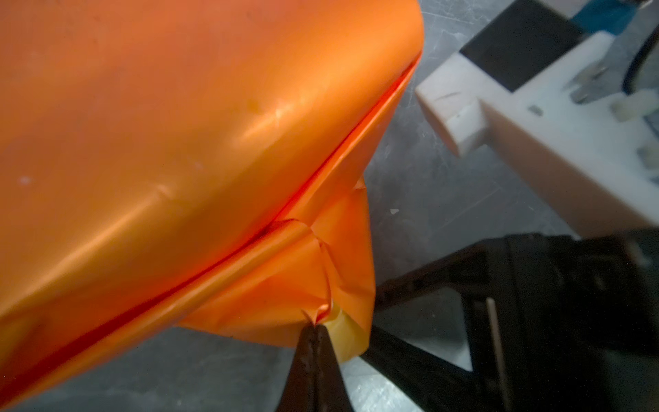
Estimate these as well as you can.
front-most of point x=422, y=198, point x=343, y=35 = point x=343, y=35
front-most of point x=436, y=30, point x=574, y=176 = point x=574, y=176
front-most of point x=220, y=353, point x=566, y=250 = point x=566, y=250
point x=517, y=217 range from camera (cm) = 16
